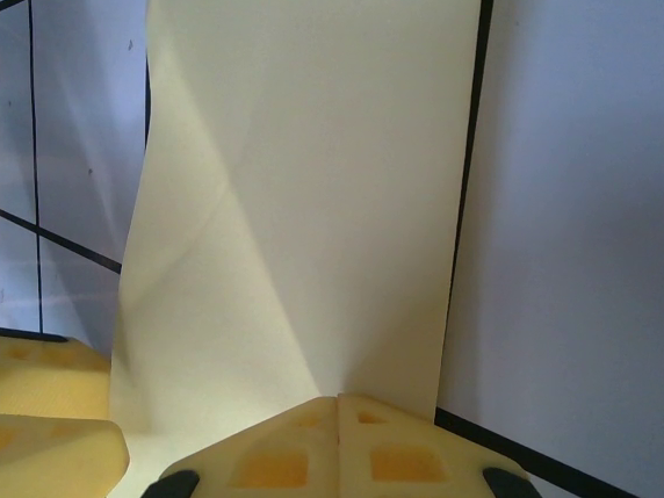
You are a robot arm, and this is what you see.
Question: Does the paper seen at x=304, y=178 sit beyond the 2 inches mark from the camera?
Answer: Yes.

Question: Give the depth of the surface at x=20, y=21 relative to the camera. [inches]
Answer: 8 inches.

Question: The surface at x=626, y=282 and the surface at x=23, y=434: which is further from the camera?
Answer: The surface at x=23, y=434.

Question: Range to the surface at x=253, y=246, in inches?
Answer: 4 inches.

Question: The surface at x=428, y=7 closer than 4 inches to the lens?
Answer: Yes.

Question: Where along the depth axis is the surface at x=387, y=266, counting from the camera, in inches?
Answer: 3 inches.

